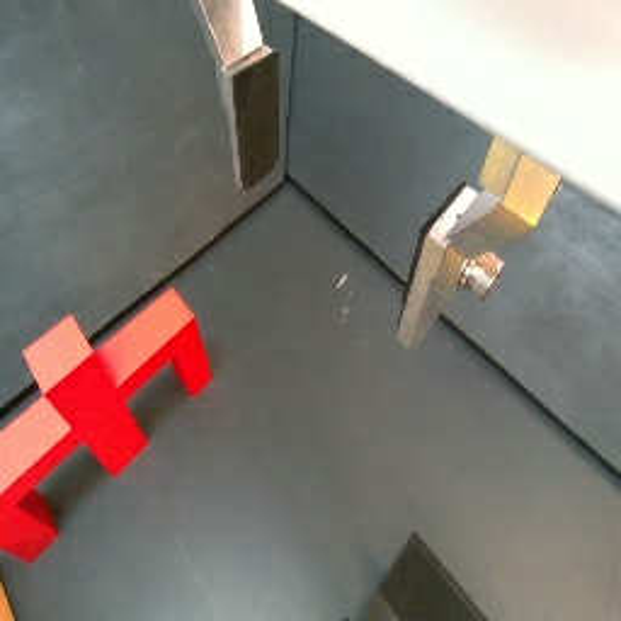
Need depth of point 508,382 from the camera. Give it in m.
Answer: approximately 0.324 m
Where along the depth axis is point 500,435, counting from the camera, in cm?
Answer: approximately 30.2 cm
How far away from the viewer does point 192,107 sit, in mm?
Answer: approximately 376 mm
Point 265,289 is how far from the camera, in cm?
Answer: approximately 37.1 cm
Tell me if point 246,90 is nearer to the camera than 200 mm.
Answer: yep
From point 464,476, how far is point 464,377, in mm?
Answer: approximately 67 mm
